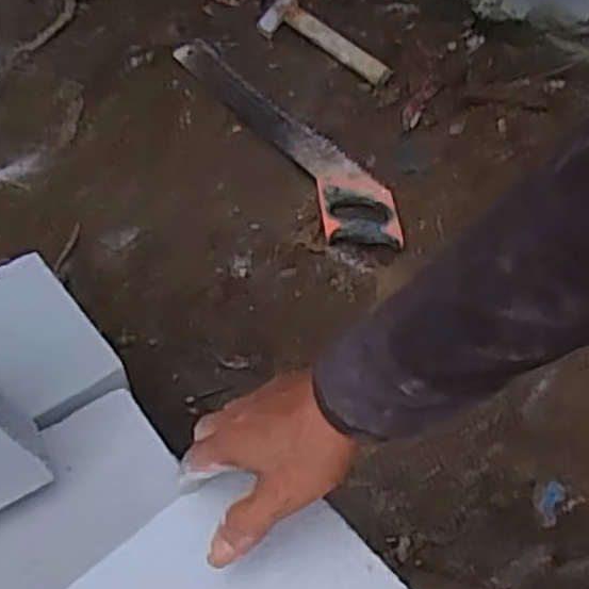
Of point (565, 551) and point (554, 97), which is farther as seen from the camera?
point (554, 97)

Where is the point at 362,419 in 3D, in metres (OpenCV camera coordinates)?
(0.035, 0.062, 0.409)

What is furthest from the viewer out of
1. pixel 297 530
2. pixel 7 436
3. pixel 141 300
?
pixel 141 300

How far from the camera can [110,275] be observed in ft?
3.778

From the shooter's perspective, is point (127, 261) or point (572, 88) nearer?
point (127, 261)

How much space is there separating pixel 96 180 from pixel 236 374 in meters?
0.388

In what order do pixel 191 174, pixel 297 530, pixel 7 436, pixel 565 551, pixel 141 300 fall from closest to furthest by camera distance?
pixel 297 530 < pixel 7 436 < pixel 565 551 < pixel 141 300 < pixel 191 174

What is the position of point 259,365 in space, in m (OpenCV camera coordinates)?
(-0.045, 0.094, 1.101)

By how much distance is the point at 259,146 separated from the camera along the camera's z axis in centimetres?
127.5

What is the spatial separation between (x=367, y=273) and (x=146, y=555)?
71.3 centimetres

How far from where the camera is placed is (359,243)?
3.784ft

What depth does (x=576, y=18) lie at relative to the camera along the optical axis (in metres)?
1.254

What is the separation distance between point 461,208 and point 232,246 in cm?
34.9

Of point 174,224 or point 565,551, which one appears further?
point 174,224

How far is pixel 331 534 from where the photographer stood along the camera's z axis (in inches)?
18.91

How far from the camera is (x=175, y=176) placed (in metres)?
1.240

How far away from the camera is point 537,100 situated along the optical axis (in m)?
1.289

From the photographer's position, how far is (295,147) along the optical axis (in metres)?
1.261

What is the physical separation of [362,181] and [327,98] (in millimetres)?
191

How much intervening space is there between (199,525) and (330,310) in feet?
2.147

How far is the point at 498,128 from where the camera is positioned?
1.259 meters

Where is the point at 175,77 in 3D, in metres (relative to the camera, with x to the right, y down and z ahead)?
(-0.201, -0.372, 1.352)

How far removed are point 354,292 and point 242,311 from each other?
0.520 feet
